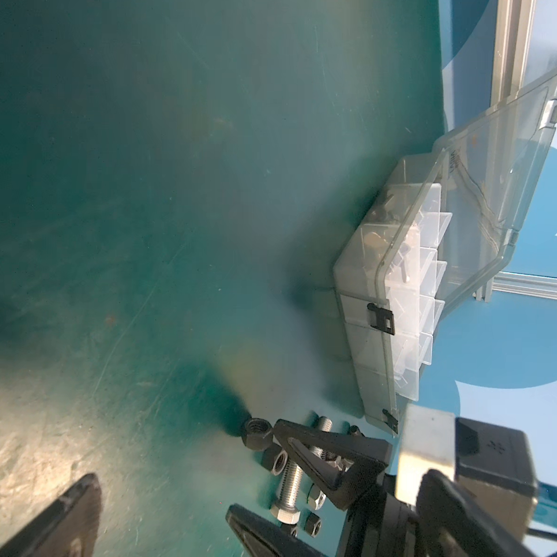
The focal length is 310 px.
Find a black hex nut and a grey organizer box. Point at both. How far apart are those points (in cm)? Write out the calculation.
Black hex nut: at (312, 524), depth: about 35.2 cm
Grey organizer box: at (433, 239), depth: about 33.6 cm
Offset in the image plane: about 32.2 cm
Depth offset = 35.2 - 33.6 = 1.6 cm
Total distance = sqrt(offset in the image plane^2 + depth offset^2) = sqrt(32.2^2 + 1.6^2) = 32.2 cm
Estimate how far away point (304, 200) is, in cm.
23.0
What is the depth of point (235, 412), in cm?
21.4
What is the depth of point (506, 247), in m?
0.566
